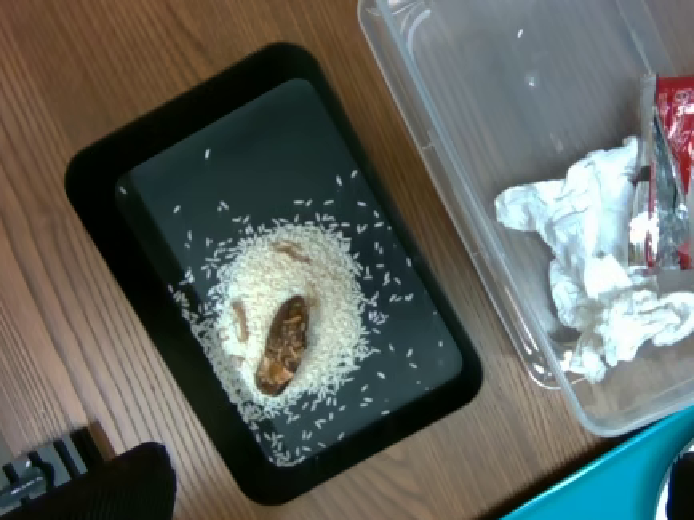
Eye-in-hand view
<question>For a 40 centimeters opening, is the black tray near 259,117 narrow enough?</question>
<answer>yes</answer>
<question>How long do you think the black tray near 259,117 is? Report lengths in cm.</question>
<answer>28.1 centimeters</answer>
